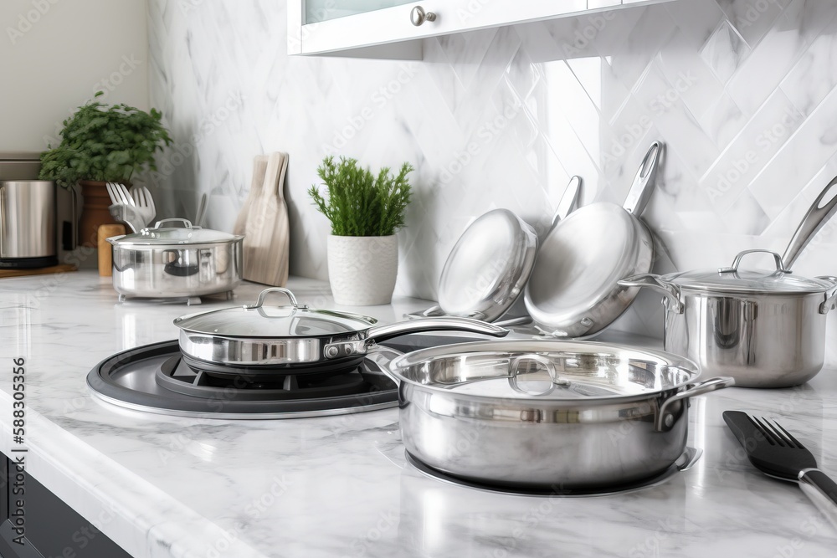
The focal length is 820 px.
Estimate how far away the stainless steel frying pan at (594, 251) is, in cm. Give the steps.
Edges: (660, 141), (552, 335)
Physical span ~ 33.7 cm
Span in pixels = sqrt((660 - 552)**2 + (335 - 141)**2) = 222 px
Distance = focal length * physical span / span in pixels = 820 * 33.7 / 222 = 124.5 cm
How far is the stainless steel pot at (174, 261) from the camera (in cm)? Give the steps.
Edges: (112, 261), (243, 261)
Physical span ~ 26.5 cm
Span in pixels = 243 - 112 = 131 px
Distance = focal length * physical span / span in pixels = 820 * 26.5 / 131 = 165.9 cm
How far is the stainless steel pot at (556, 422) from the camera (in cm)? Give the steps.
Edges: (387, 376), (730, 378)
Physical span ~ 25.8 cm
Span in pixels = sqrt((730 - 387)**2 + (378 - 376)**2) = 343 px
Distance = focal length * physical span / span in pixels = 820 * 25.8 / 343 = 61.7 cm
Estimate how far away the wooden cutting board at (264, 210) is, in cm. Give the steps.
Edges: (261, 155), (260, 284)
Physical span ~ 31.5 cm
Span in pixels = sqrt((261 - 260)**2 + (284 - 155)**2) = 129 px
Distance = focal length * physical span / span in pixels = 820 * 31.5 / 129 = 200.2 cm
